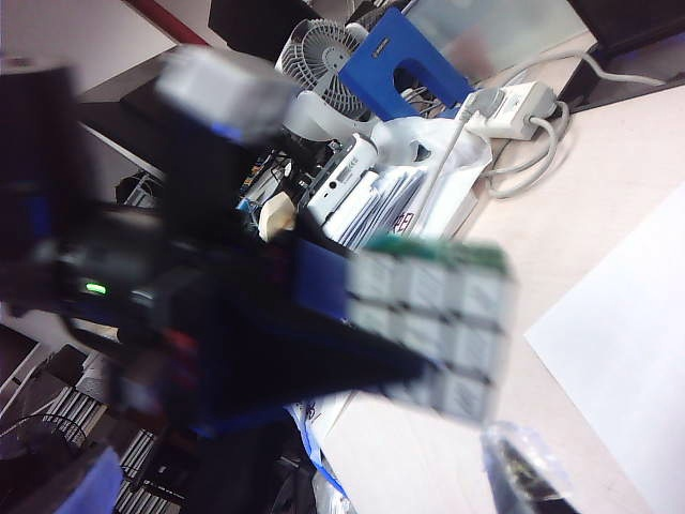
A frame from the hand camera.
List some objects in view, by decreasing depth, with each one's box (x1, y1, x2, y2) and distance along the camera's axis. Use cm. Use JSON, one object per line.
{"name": "blue plastic stand", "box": [339, 7, 473, 121], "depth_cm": 77.8}
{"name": "white electronic device", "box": [307, 134, 378, 224], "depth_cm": 75.0}
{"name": "white power strip", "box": [466, 81, 557, 140], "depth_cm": 52.7}
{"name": "black monitor", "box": [560, 0, 685, 111], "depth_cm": 50.3}
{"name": "white paper sheet", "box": [527, 184, 685, 514], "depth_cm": 31.2}
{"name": "white electronic device", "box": [155, 45, 302, 143], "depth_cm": 16.2}

